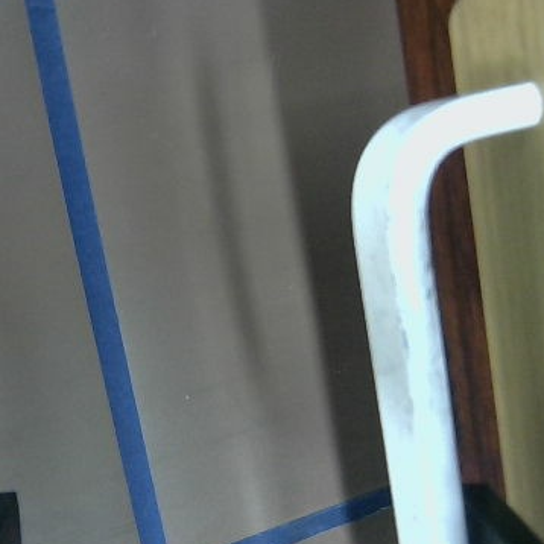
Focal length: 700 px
The smooth whitish handle: does the gripper go up or down in its camera picture to point straight at it?
up
From the wrist camera, does the smooth whitish handle show up left or right of the gripper?
right
Depth estimate for the smooth whitish handle, please.
13.4 cm
